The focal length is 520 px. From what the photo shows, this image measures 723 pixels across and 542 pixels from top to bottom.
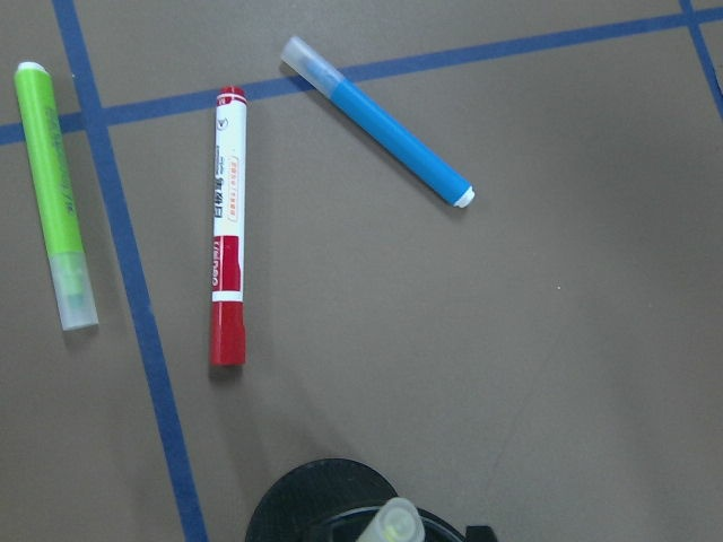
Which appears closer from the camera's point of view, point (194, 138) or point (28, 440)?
point (28, 440)

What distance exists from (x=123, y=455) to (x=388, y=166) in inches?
7.96

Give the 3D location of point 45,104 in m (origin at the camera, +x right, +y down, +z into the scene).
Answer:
(-0.155, -0.083, 0.256)

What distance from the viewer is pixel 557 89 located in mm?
333

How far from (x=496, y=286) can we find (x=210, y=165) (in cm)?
17.3

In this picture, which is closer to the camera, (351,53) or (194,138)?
(194,138)

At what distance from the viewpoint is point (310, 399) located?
0.271m

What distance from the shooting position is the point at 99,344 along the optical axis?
25.4 centimetres

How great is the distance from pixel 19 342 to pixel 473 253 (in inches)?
9.35

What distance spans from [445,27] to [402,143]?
0.090 metres

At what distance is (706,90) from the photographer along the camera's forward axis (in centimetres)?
36.1

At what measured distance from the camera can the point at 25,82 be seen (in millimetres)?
253

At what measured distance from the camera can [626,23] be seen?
0.354 m

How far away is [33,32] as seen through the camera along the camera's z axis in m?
0.269

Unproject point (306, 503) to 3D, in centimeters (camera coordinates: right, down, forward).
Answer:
(-2.3, 9.6, 21.9)

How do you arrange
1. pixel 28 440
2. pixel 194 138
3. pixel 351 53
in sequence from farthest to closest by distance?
pixel 351 53
pixel 194 138
pixel 28 440

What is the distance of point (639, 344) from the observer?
31.9 cm

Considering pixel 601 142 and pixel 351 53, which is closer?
pixel 351 53

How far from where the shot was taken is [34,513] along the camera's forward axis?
0.237 meters

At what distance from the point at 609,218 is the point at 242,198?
224mm

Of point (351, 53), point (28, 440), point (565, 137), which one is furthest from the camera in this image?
point (565, 137)

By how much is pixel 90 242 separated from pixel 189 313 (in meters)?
0.059

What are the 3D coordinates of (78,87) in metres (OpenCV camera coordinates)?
(-0.146, -0.096, 0.270)
